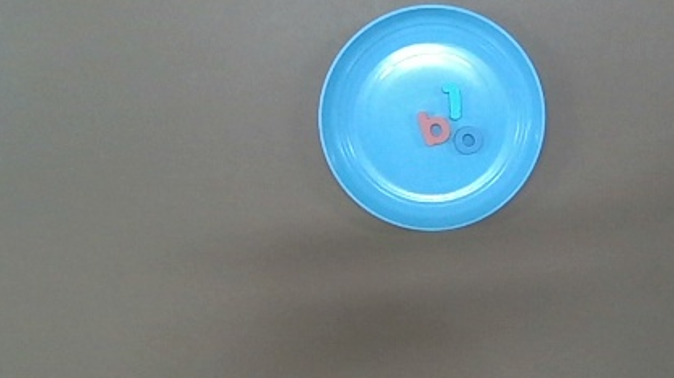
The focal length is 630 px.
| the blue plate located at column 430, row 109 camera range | 22 inches |
